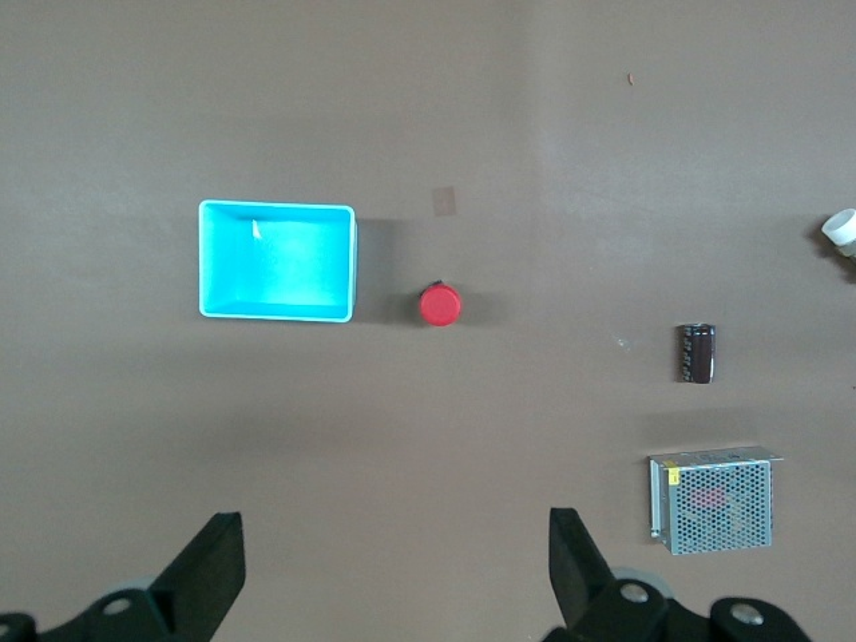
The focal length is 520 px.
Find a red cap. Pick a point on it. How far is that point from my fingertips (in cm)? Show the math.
Where the fingertips would meet: at (399, 522), depth: about 16.4 cm
Red cap: at (442, 300), depth: about 48.0 cm
Forward = object depth - fingertip depth = 48.0 - 16.4 = 31.6 cm
Right of the fingertips: about 1.9 cm
Down from the fingertips: about -8.7 cm
Distance = sqrt(forward^2 + right^2 + down^2) = sqrt(31.6^2 + 1.9^2 + (-8.7)^2) = 32.8 cm
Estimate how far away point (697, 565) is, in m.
0.595
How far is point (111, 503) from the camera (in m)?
0.578
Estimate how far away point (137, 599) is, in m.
0.105
